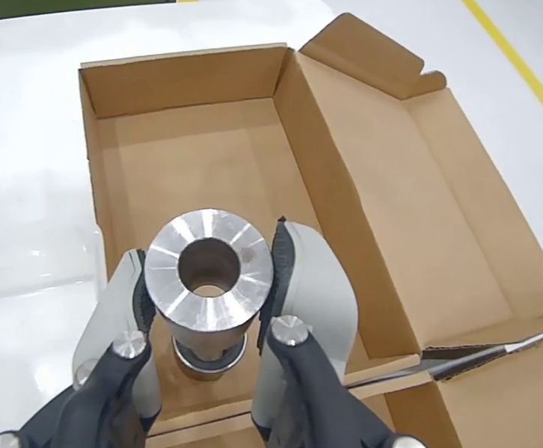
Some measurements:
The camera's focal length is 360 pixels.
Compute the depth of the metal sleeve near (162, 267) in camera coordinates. 10.5 cm
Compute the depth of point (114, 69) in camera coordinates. 33.0 cm
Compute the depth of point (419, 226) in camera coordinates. 35.1 cm
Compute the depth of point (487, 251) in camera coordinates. 42.9 cm
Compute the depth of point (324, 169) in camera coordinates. 35.4 cm
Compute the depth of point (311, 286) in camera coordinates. 10.3 cm
